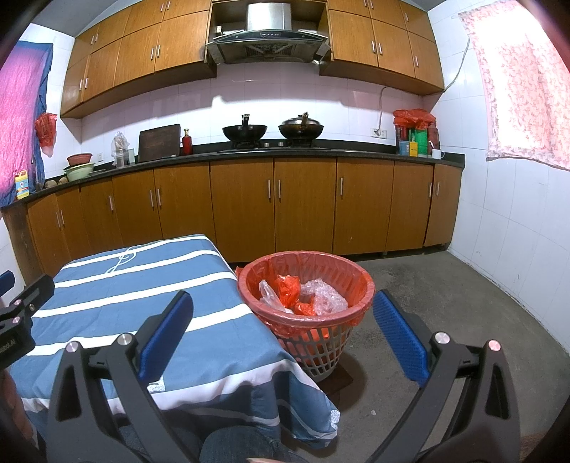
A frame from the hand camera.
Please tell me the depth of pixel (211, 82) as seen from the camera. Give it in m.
1.465 meters
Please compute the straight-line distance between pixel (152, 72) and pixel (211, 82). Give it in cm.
54.2 centimeters
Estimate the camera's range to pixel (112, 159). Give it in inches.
61.8 inches
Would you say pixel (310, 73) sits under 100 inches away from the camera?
Yep
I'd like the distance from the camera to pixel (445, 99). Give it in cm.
127.9 centimeters
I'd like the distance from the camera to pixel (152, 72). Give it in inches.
41.9 inches
